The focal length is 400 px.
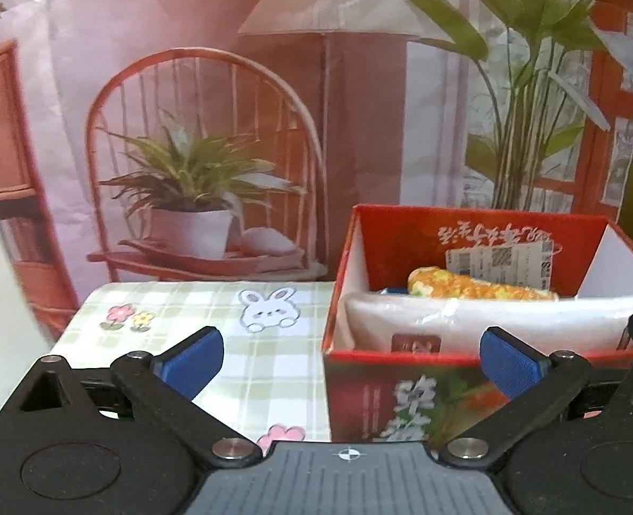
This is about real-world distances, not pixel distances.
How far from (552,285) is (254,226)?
1.444 ft

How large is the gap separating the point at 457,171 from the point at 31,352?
1.122m

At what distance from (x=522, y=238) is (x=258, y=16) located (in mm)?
436

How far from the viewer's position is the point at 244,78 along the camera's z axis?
1.654 ft

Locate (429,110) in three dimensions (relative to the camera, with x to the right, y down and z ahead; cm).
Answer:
(15.3, -20.0, 50.3)

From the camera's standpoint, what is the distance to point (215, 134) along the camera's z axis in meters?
0.550

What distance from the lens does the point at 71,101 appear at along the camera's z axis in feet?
1.757

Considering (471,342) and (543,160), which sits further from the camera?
(543,160)

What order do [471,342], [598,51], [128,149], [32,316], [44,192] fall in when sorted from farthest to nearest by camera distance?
[32,316] > [44,192] > [128,149] > [598,51] > [471,342]

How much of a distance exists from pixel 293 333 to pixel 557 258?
322 mm

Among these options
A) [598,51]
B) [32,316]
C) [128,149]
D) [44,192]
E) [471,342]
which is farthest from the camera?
[32,316]

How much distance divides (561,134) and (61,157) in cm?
82.1

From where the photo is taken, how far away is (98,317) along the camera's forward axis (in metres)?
0.478

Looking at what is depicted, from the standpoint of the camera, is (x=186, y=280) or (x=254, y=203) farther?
(x=186, y=280)

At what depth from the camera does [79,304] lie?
0.751m

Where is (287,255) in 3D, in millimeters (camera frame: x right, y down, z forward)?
(-47, -3, 643)

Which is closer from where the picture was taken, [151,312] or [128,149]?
[151,312]

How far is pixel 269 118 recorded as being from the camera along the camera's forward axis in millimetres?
531

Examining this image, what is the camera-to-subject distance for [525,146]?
19.87 inches

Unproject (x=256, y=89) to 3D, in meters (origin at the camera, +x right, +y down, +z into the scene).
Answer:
(-0.085, -0.229, 0.511)

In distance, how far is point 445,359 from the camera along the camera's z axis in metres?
0.228

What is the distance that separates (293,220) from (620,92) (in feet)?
1.827

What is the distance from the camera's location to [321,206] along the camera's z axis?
1.957ft
